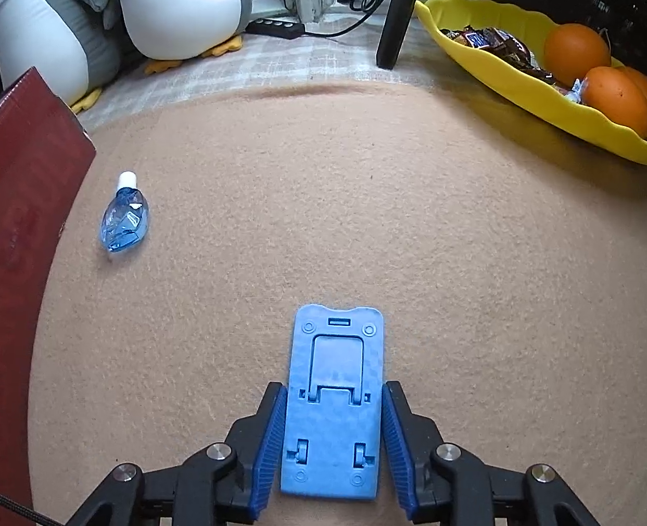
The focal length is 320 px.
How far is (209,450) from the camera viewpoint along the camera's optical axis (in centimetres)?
7.1

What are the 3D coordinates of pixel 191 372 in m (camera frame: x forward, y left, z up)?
(0.129, 0.059, -0.047)

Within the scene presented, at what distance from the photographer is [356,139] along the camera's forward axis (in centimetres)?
18.3

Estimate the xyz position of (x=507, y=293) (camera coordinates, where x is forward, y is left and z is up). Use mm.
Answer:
(135, -88, -12)

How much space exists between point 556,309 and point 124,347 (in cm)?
22.0

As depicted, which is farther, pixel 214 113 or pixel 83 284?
pixel 214 113

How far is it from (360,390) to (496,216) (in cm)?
11.6

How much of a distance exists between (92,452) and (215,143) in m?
0.195

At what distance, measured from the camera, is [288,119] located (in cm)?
19.6

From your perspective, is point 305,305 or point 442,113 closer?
point 305,305

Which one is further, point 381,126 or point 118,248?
point 381,126

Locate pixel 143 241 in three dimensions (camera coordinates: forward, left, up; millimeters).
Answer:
(162, 101, 15)

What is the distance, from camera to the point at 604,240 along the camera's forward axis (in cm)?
14.6

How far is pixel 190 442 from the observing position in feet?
0.377

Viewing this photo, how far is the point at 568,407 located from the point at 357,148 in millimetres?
178

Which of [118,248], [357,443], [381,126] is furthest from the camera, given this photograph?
[381,126]

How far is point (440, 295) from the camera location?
0.451 ft

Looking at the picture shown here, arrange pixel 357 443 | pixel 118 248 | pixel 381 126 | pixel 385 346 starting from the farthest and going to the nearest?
pixel 381 126, pixel 118 248, pixel 385 346, pixel 357 443

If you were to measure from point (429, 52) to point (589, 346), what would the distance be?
266 mm

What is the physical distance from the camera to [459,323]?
0.430 feet

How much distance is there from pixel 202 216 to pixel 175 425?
10.7 centimetres

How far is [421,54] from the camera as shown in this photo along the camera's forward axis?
23.4 centimetres

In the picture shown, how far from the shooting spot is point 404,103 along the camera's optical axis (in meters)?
0.198
